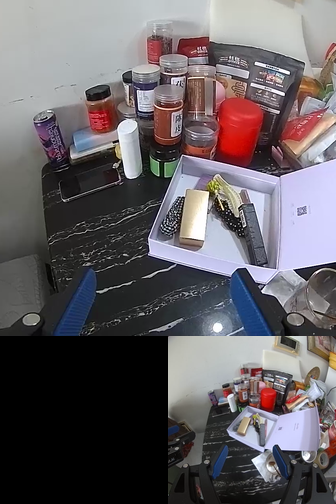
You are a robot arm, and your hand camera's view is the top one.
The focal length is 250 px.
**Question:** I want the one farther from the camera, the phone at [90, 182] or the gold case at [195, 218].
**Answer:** Farther: the phone

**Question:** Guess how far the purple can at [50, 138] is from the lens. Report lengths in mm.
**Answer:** It's about 532 mm away.

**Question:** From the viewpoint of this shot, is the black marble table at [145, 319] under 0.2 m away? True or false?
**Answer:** False.

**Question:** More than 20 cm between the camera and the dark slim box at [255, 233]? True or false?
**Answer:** True.

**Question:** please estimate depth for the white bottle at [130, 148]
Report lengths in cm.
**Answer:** 49.9 cm or so.

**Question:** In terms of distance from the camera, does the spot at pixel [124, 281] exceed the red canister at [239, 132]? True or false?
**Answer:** False.

